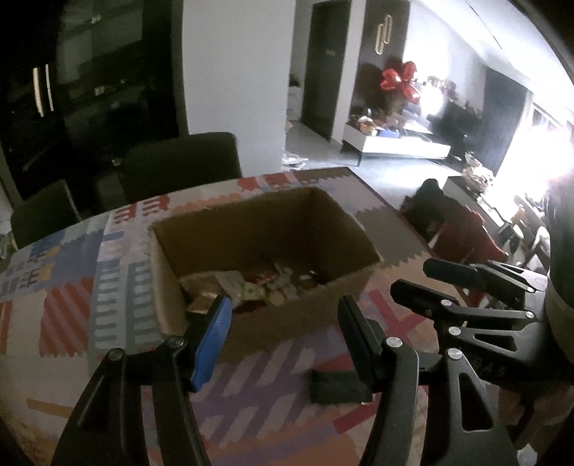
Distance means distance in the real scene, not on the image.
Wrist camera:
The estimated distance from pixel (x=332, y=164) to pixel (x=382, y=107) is 1.04 m.
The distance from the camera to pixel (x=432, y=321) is 0.32 m.
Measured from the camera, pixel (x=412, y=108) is 2.15 m away.
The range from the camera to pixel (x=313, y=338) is 0.30 m.
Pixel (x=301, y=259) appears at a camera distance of 0.38 m.
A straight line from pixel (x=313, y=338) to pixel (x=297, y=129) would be 3.23 m long.
